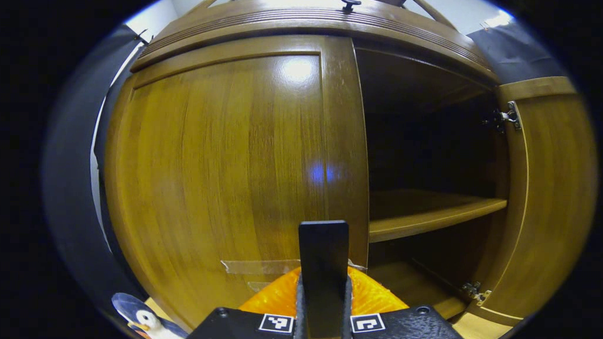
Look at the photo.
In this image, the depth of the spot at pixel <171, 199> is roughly 13 cm.
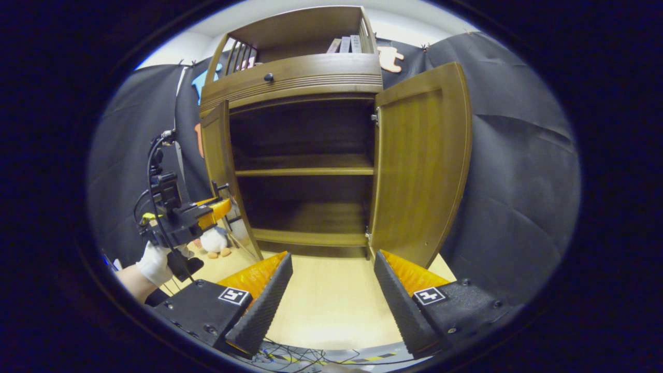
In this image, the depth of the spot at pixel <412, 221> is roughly 23 cm.
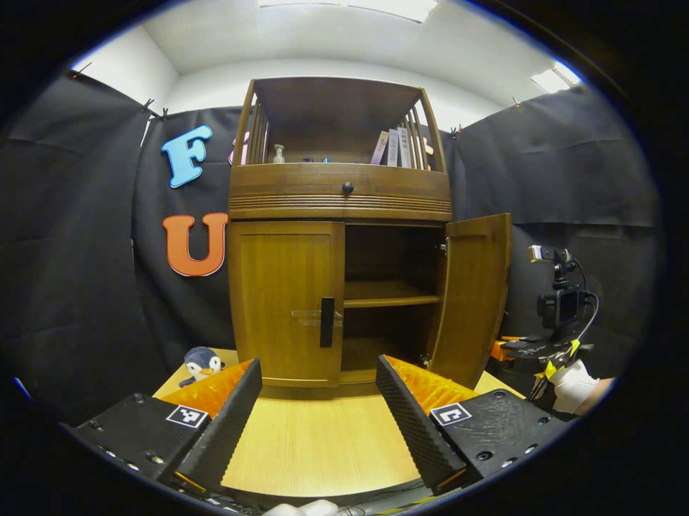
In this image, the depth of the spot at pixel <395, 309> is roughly 91 cm.
